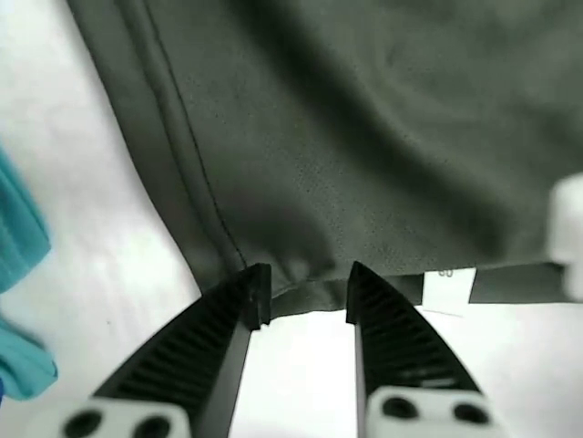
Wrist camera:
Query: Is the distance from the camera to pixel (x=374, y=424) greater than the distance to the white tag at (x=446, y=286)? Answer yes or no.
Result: no
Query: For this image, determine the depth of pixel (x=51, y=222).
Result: 14.5 centimeters.
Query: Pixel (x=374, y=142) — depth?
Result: I'd say 13.3 centimeters.
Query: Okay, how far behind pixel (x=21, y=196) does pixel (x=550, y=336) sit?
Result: My estimate is 3.7 centimeters.
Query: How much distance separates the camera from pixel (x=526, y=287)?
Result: It's about 15.8 centimeters away.
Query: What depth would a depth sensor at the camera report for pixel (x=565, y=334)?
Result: I'd estimate 17.2 centimeters.
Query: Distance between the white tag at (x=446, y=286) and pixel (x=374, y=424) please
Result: Roughly 9.8 centimeters in a straight line.
